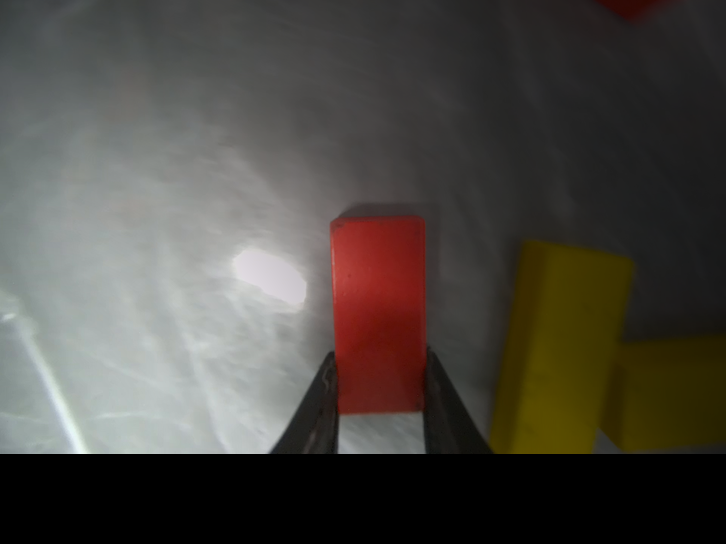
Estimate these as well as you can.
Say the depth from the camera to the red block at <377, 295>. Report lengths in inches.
3.0 in
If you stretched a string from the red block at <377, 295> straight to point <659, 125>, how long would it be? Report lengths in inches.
4.5 in
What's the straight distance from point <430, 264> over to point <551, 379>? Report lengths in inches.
2.1 in
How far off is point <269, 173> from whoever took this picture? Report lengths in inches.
3.5 in
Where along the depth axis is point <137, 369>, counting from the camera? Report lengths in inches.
3.7 in
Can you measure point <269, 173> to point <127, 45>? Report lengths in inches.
2.3 in
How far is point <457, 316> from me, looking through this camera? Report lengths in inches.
3.8 in
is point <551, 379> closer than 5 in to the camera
yes
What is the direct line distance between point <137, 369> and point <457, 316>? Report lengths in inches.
4.8 in
